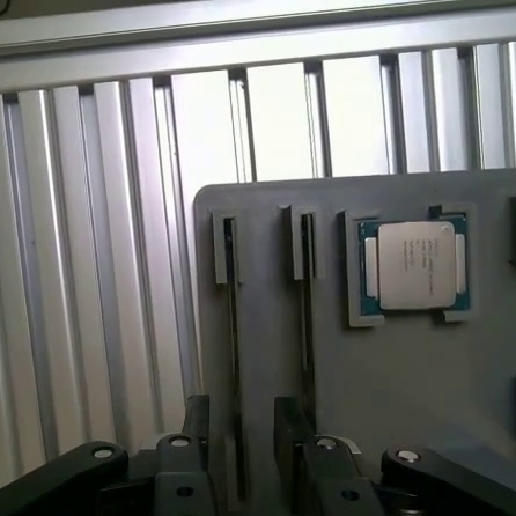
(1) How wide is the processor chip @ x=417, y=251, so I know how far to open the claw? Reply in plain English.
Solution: Looks like 3.8cm.
